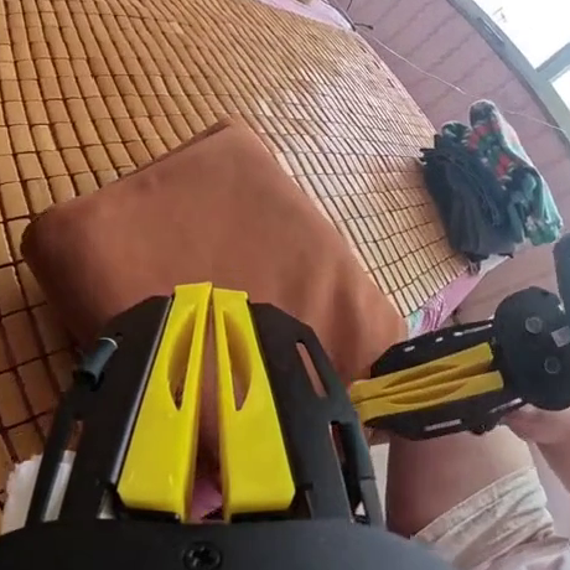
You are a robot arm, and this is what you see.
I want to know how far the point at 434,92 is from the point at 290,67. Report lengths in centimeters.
I'd say 120.5 centimeters.
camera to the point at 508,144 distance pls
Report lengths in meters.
About 0.691 meters from the camera.
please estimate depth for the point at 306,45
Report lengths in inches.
Close to 31.2 inches.
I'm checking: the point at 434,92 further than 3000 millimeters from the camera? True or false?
false
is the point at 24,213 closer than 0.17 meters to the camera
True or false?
false
